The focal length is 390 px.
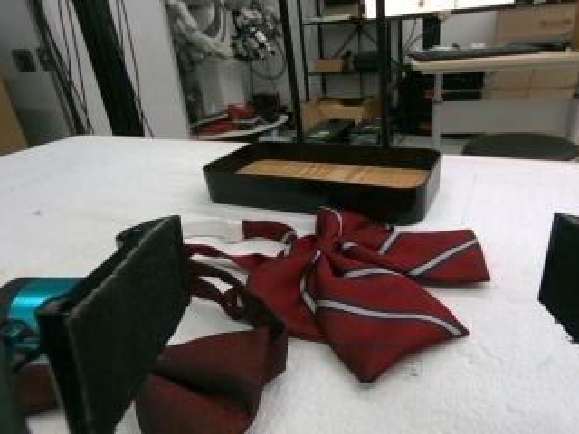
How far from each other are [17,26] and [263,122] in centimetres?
152.5

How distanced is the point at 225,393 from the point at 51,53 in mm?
1428

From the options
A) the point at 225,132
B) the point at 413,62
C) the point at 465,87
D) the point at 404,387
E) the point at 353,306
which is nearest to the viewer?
the point at 404,387

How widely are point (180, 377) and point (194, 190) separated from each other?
10.14 inches

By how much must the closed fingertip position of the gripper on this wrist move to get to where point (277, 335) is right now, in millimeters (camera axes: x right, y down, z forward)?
(-23, 44, 58)

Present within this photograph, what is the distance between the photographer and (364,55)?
292.6cm

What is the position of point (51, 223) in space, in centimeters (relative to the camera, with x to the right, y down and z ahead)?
(-20.5, 0.6, 35.7)

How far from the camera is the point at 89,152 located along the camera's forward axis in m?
0.592

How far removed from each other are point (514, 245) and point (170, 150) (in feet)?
1.460

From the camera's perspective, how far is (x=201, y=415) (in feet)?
0.465

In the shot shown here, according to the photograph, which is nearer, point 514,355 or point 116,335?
point 116,335

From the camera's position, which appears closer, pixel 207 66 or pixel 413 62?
pixel 413 62

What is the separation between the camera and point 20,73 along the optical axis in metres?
2.069

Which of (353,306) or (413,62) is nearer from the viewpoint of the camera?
(353,306)

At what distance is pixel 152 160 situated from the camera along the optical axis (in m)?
0.517

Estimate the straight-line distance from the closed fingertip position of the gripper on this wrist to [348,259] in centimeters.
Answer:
11.3

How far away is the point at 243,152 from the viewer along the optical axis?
0.409m

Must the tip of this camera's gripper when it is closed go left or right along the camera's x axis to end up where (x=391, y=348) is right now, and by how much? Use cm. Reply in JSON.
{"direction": "right", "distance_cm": 2.5}

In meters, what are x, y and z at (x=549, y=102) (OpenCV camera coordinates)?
(1.120, -0.497, 1.601)

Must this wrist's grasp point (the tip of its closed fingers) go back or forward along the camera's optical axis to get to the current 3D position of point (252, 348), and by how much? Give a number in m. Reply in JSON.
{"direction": "forward", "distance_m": 0.042}

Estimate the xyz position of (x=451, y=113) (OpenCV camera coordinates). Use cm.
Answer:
(74.7, -48.0, 175.5)

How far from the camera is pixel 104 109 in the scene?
1.551 meters

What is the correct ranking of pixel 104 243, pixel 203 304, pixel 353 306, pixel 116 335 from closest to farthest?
pixel 116 335 < pixel 353 306 < pixel 203 304 < pixel 104 243

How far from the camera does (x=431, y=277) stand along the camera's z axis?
0.682 ft

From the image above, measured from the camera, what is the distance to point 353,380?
6.38 inches

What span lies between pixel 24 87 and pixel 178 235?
249.3cm

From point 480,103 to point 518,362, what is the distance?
1808 mm
